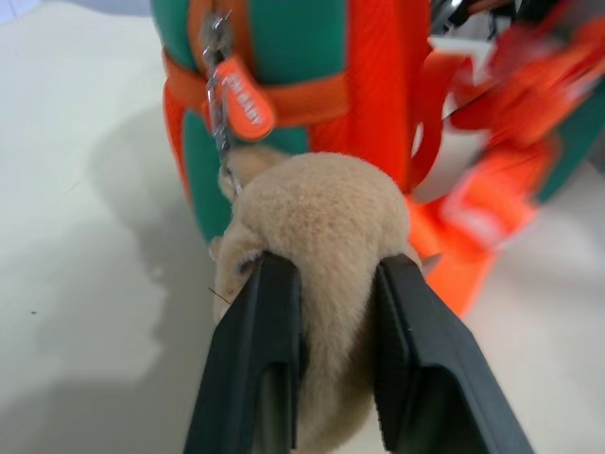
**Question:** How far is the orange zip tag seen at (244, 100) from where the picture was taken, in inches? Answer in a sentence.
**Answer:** Seen from the camera, the orange zip tag seen at (244, 100) lies at a depth of 4.5 inches.

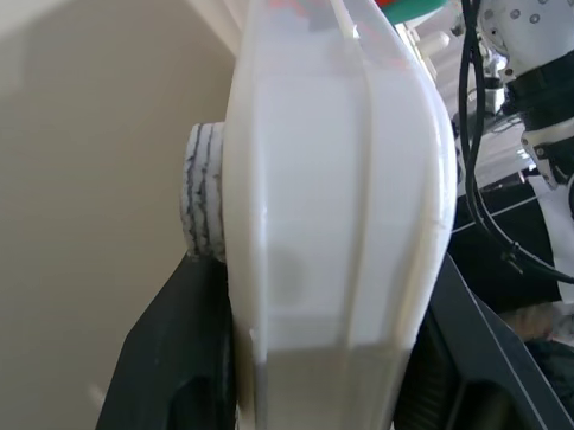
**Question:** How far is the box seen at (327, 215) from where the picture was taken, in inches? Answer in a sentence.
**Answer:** Seen from the camera, the box seen at (327, 215) lies at a depth of 2.2 inches.

